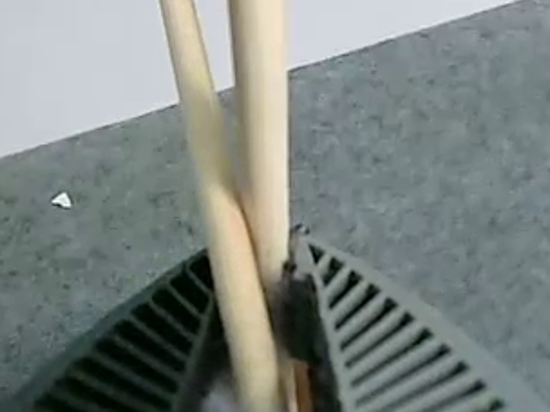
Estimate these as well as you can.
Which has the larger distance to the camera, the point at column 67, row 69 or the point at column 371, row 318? the point at column 67, row 69
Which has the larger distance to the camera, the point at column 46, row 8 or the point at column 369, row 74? the point at column 369, row 74
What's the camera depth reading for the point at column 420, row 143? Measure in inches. 19.8 inches
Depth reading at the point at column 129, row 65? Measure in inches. 18.8 inches
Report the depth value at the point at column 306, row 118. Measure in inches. 20.3 inches
